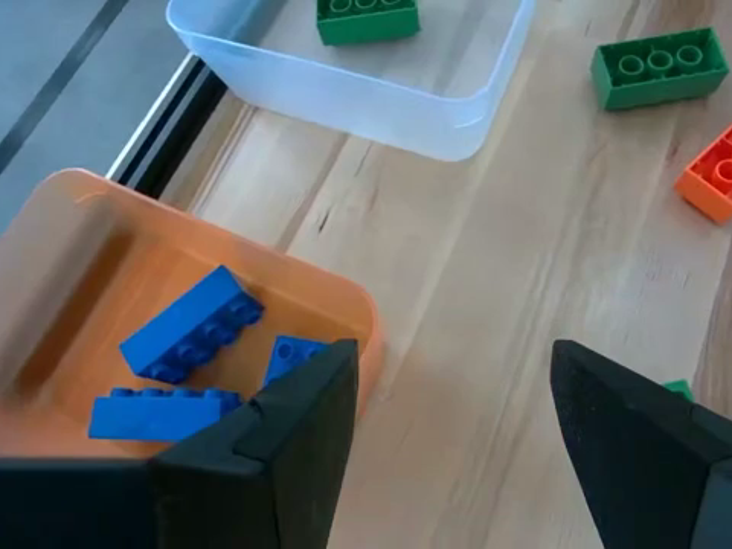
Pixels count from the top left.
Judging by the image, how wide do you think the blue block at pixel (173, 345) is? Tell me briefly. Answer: Somewhere near 1.3 in.
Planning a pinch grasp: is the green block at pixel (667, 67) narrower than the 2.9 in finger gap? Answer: Yes.
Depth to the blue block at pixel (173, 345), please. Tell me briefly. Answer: The camera is 9.3 in from the blue block at pixel (173, 345).
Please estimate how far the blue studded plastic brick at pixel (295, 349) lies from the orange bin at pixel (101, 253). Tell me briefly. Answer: It comes to 5.4 in.
